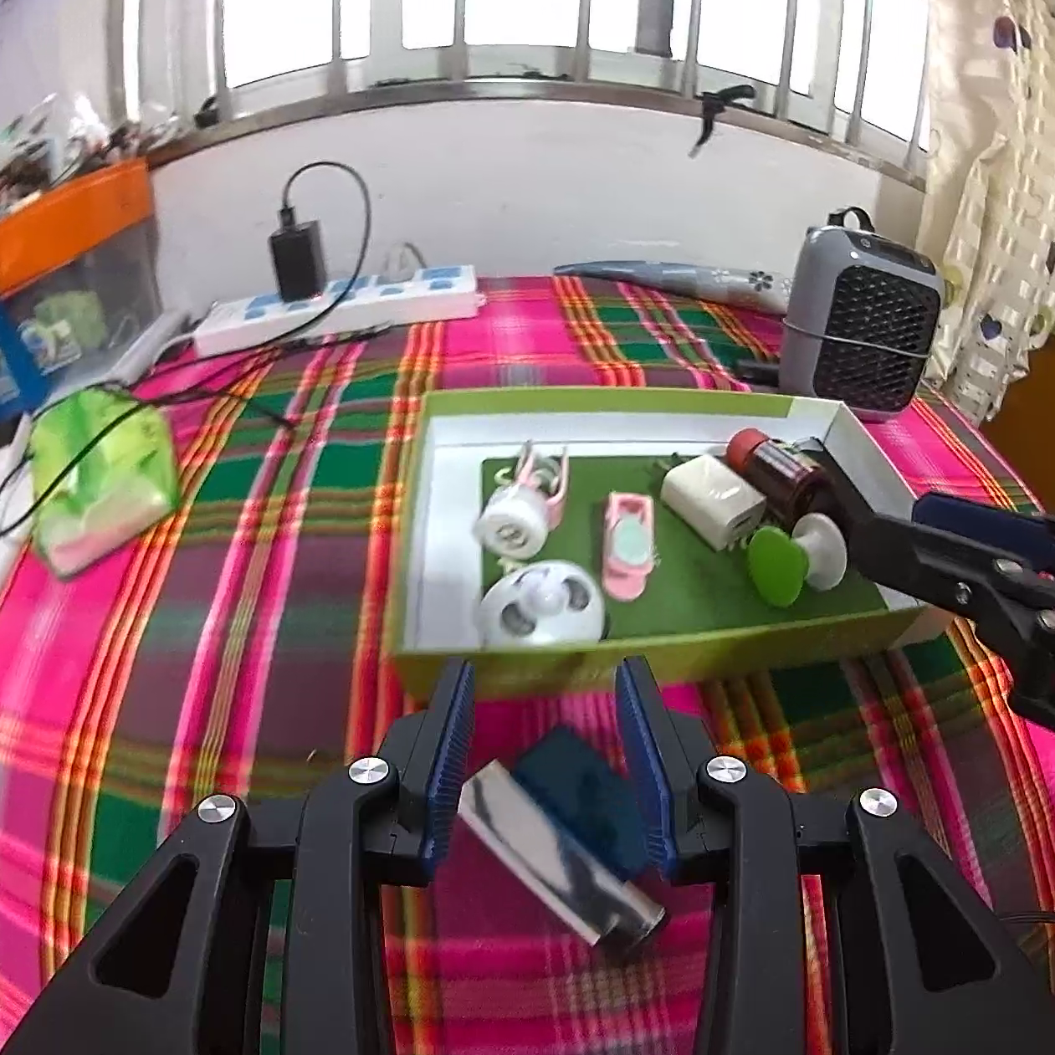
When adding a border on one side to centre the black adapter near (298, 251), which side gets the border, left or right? left
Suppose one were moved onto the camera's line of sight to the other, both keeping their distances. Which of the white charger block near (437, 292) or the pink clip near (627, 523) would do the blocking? the pink clip
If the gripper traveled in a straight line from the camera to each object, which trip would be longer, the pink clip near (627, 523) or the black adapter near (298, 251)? the black adapter
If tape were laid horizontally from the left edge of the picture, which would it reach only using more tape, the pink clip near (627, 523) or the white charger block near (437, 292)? the pink clip
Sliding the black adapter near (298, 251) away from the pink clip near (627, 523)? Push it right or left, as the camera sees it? left
